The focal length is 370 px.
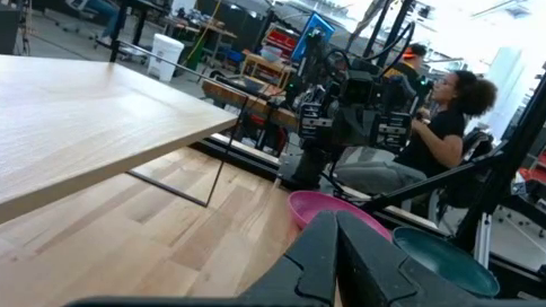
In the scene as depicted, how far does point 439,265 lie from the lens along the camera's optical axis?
26.45 inches

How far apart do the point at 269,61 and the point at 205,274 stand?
2136mm

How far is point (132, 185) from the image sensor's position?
0.548 meters

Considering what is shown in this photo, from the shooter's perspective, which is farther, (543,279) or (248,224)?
(543,279)

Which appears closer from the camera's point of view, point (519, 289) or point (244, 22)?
point (519, 289)

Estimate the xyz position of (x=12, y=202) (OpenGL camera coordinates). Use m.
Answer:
(-0.124, -0.024, -0.185)

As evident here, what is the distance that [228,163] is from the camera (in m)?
0.786

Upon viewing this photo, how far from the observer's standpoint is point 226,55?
5.020 meters

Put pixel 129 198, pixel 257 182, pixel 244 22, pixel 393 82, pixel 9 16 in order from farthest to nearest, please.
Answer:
pixel 244 22 → pixel 9 16 → pixel 257 182 → pixel 393 82 → pixel 129 198

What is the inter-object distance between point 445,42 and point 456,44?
0.146 meters

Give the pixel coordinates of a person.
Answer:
(446,126)

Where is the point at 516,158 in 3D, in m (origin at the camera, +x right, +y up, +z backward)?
(0.487, -0.010, -0.686)

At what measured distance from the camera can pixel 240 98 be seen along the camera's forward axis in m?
1.783

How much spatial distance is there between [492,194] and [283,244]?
0.466 metres

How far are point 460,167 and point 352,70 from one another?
323mm

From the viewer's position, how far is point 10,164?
0.211 metres

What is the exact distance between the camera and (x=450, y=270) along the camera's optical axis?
65.9 centimetres

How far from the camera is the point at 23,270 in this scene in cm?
33.8
